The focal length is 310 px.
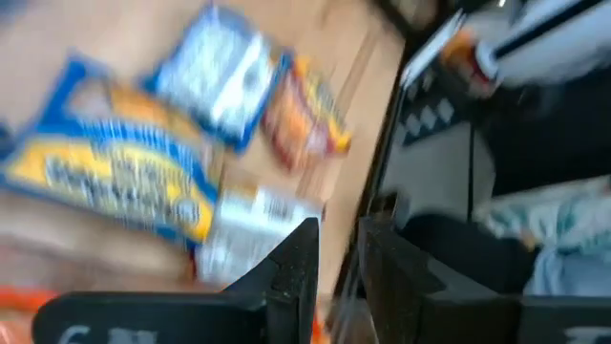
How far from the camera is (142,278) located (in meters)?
0.244

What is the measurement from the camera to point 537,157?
251.5 centimetres

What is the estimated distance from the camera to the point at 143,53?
301 millimetres

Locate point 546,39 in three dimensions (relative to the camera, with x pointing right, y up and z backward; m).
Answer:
(2.024, 1.155, -2.598)

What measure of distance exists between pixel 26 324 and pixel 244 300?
251 mm

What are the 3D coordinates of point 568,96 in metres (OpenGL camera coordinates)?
(2.080, 0.636, -2.444)

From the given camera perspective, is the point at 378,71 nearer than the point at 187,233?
No

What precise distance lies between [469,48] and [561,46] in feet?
2.377

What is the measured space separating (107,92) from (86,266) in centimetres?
13.3

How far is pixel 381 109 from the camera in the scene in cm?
53.3

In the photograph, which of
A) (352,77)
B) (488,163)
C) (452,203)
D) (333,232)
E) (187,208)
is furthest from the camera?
(488,163)

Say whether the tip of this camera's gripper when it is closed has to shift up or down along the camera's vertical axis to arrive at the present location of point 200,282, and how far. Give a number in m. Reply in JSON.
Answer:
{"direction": "down", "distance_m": 0.071}

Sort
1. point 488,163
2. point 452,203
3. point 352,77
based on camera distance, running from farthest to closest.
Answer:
1. point 488,163
2. point 452,203
3. point 352,77

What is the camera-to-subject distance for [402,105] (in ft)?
1.884

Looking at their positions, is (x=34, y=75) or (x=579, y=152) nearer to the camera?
(x=34, y=75)

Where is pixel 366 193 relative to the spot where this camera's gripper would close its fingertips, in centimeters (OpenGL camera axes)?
(7.2, -0.6, -32.8)

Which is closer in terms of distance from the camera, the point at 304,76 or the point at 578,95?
the point at 304,76

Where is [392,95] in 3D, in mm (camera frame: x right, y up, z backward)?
(158, 150, -576)

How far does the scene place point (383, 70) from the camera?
57.7 cm

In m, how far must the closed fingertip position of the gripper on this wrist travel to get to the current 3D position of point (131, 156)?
0.183

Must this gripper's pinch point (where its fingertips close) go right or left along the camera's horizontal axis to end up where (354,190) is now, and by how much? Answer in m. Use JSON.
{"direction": "right", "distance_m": 0.054}

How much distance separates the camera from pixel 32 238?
212 mm

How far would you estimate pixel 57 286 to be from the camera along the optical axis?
0.697 ft

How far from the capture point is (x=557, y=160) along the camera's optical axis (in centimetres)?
240.5

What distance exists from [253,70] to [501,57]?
10.590 feet

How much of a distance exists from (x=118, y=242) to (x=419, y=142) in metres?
0.775

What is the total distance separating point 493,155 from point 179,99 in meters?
3.147
